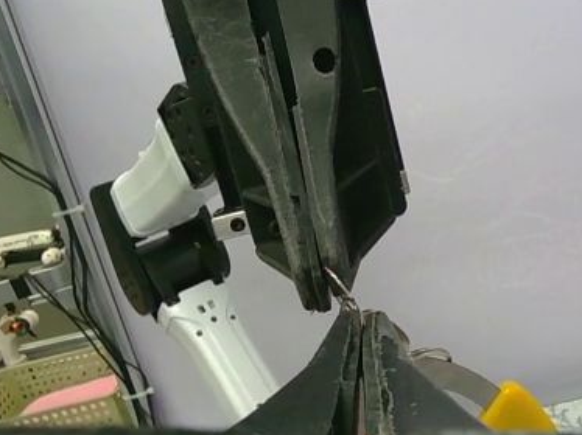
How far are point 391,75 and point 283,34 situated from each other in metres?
0.551

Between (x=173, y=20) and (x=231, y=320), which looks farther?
(x=231, y=320)

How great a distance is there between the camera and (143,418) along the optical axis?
0.846 metres

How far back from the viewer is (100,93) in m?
0.753

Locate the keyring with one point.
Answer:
(341,286)

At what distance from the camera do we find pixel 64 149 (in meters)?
0.773

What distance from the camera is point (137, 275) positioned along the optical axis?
21.75 inches

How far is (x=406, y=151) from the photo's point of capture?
754 millimetres

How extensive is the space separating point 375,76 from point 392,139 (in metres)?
0.024

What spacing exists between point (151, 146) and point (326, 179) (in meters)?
0.293

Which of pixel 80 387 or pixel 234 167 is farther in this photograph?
pixel 80 387

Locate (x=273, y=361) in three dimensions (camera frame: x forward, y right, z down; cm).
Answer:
(83.7, -2.3, 19.8)

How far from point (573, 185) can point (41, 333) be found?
3.755 feet

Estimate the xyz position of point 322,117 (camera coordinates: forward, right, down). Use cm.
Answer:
(19.1, 1.0, -3.1)

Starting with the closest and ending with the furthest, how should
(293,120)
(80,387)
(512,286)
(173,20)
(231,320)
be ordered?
(293,120), (173,20), (231,320), (512,286), (80,387)

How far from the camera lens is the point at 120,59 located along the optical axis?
0.741m

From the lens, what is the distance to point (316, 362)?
10.7cm

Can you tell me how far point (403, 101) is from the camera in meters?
0.739
